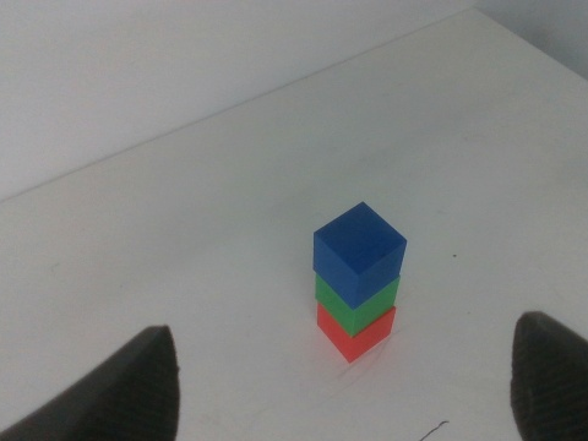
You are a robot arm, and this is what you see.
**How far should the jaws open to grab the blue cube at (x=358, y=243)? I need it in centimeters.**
approx. 6.8 cm

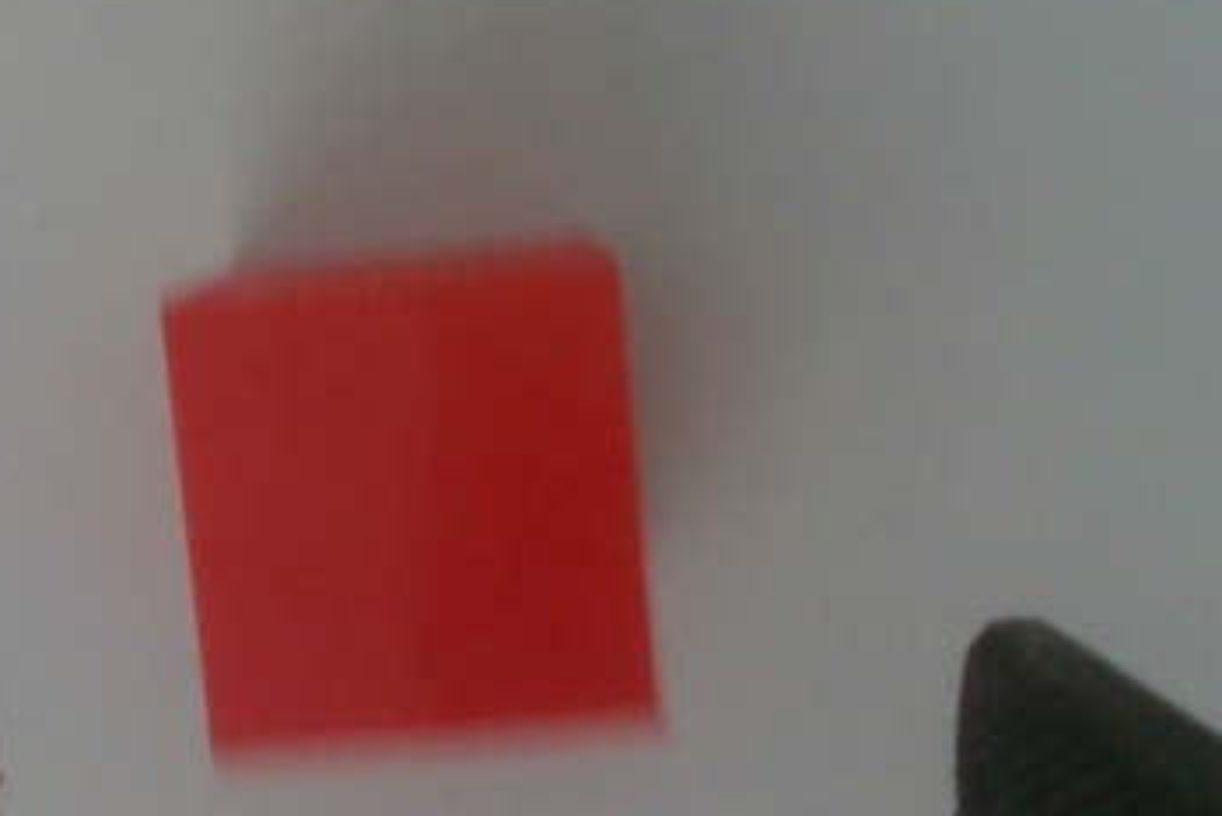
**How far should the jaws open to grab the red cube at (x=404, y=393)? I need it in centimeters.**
approx. 4.7 cm

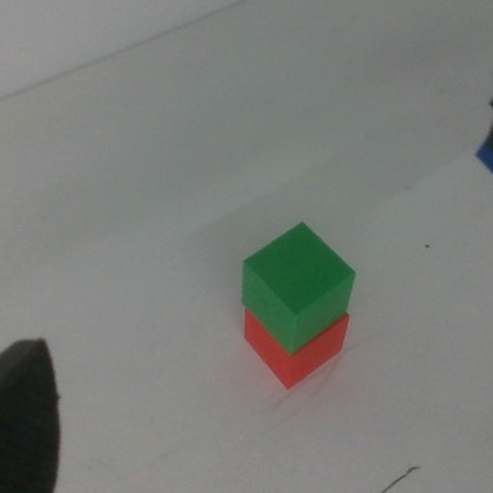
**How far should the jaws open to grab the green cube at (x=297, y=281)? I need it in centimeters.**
approx. 6.6 cm

